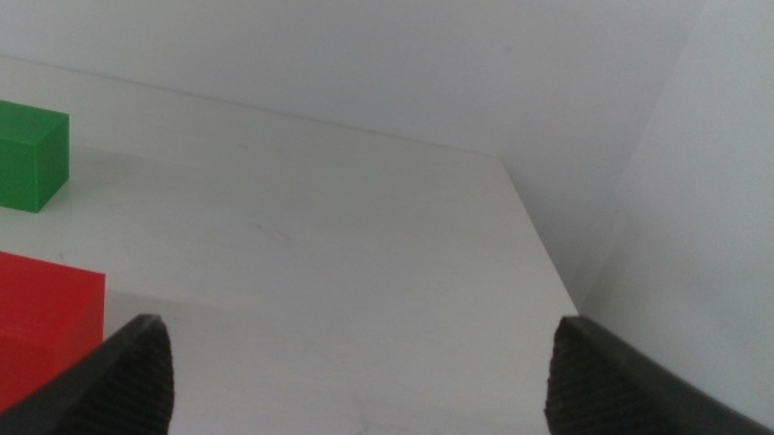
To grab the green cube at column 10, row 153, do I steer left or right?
left

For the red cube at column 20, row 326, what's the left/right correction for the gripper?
5.4 inches left

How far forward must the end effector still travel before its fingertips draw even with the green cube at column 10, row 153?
11.2 inches

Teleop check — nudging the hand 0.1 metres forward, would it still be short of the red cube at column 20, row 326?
yes

